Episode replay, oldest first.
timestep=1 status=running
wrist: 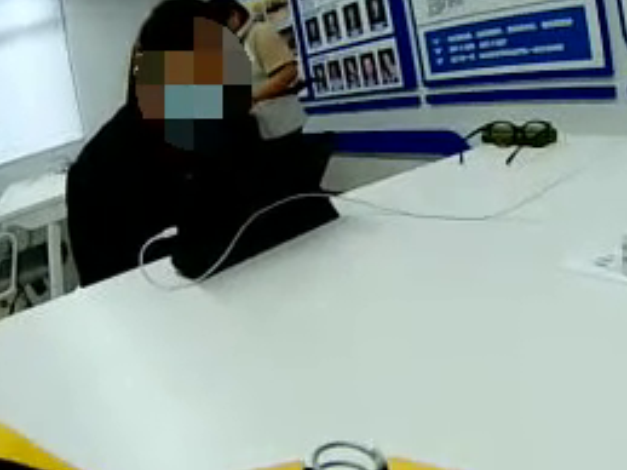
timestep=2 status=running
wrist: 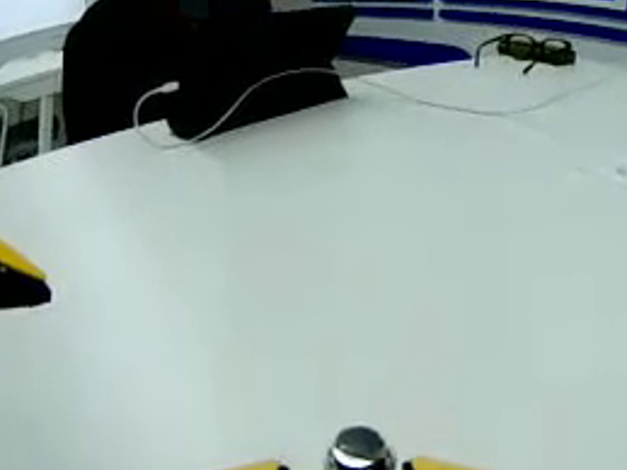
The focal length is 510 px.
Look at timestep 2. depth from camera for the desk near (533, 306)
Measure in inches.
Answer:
It's 9.0 inches away.
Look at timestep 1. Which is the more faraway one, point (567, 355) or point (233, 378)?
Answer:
Point (233, 378) is the farther one.
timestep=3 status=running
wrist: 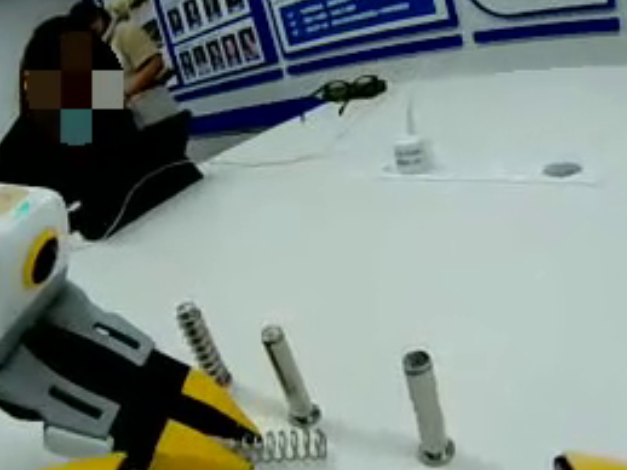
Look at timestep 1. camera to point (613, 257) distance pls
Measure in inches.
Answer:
Approximately 15.7 inches.
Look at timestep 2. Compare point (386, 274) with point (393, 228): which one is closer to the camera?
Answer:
point (386, 274)
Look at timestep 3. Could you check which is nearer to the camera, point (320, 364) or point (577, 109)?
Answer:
point (320, 364)
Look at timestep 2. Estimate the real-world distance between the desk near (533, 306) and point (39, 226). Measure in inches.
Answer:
Straight line: 14.1 inches.
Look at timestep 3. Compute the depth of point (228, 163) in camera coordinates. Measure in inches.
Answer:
About 35.9 inches from the camera.
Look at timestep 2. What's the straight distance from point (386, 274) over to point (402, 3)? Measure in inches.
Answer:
Approximately 120.3 inches.
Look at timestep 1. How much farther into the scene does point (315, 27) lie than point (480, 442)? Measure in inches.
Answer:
I'd say 129.1 inches.
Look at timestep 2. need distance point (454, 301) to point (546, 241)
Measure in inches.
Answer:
approx 3.5 inches
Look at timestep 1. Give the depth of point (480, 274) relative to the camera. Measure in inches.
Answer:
That's 17.1 inches.
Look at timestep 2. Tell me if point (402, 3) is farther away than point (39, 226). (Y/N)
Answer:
Y.
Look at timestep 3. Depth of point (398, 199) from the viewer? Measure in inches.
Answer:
20.2 inches, roughly.
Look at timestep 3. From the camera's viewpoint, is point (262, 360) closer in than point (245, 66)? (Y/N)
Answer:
Y.
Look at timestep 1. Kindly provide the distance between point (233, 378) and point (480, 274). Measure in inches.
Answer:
About 9.1 inches apart.
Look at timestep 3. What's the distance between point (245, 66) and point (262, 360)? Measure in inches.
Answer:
~128.3 inches
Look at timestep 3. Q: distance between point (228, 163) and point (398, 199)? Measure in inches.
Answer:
About 18.7 inches apart.
